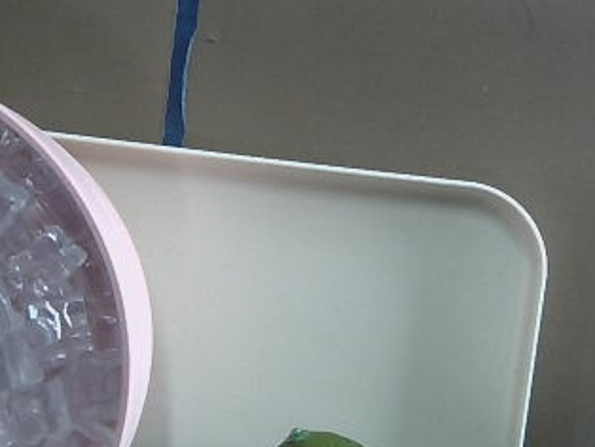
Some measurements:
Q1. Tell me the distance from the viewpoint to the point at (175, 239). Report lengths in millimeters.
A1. 389 mm

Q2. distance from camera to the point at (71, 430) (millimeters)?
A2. 345 mm

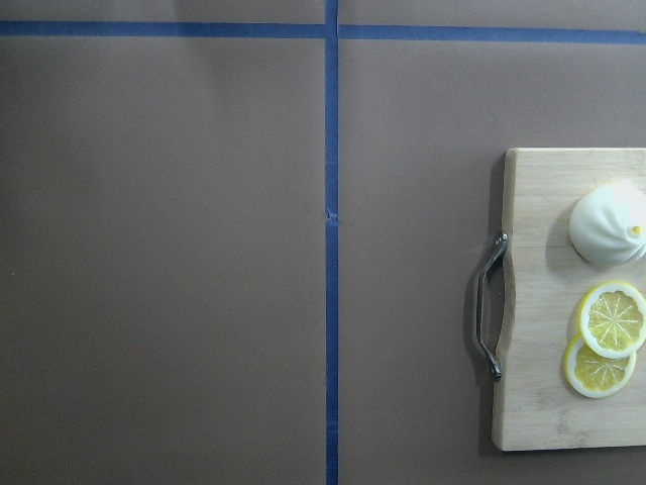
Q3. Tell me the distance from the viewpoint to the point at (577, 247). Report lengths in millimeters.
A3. 342 mm

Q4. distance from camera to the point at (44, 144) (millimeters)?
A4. 337 mm

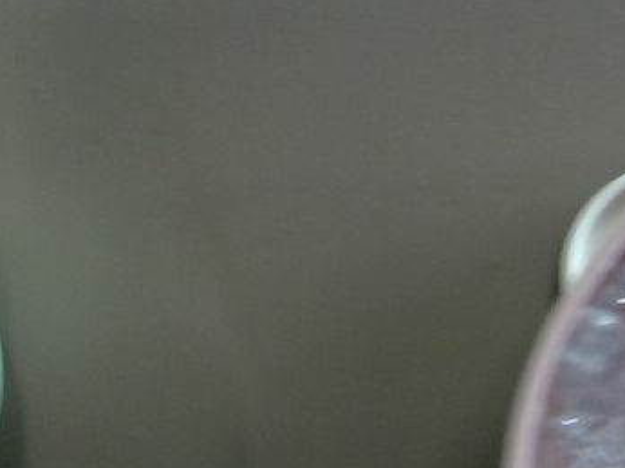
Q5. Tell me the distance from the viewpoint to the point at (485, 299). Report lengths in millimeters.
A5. 272 mm

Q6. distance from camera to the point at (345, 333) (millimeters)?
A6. 281 mm

